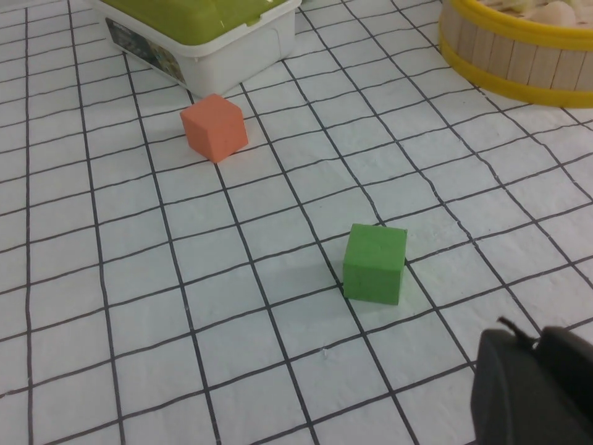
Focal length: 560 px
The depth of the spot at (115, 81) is 55.9 centimetres.
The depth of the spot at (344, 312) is 35.3 centimetres.
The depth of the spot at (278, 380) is 32.4 centimetres.
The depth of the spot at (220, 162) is 46.4 centimetres.
